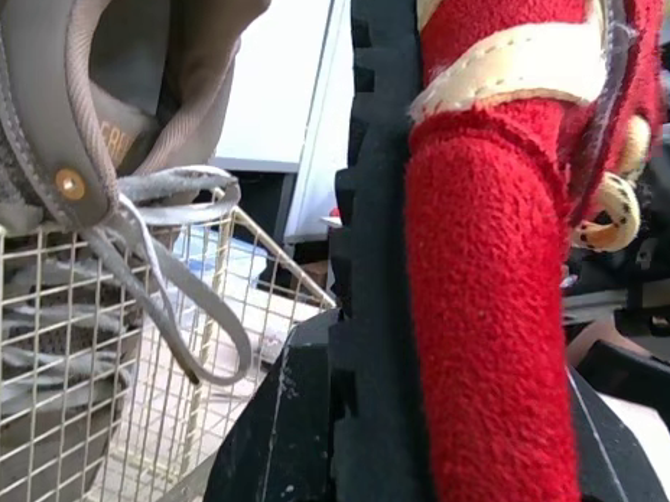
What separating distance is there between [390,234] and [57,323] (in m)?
0.147

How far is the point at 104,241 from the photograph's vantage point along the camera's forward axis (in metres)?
0.166

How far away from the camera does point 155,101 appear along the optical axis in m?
0.211

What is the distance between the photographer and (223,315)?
0.591 ft

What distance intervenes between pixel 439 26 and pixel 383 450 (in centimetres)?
5.1

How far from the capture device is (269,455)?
0.065m

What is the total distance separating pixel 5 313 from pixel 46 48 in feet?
0.241

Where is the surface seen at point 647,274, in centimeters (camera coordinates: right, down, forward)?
(8.1, 0.6, 14.4)

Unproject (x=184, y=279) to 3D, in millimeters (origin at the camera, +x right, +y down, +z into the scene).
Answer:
(-46, 9, 177)

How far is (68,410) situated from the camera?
0.643 ft

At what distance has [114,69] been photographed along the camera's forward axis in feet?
0.682

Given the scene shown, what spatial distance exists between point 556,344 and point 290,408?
0.032 metres

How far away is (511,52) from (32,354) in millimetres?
166

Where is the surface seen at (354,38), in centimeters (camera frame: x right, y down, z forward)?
(0.3, -3.1, 8.4)

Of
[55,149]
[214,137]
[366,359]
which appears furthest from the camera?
[214,137]

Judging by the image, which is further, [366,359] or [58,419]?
[58,419]

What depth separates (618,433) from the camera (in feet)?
0.224

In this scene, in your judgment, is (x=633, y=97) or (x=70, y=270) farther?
(x=70, y=270)

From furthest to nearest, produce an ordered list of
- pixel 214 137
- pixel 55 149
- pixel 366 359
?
pixel 214 137 → pixel 55 149 → pixel 366 359

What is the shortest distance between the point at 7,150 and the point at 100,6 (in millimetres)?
47

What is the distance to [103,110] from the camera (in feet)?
0.578

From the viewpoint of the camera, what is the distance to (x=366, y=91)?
79 millimetres

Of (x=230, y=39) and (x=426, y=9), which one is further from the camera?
(x=230, y=39)
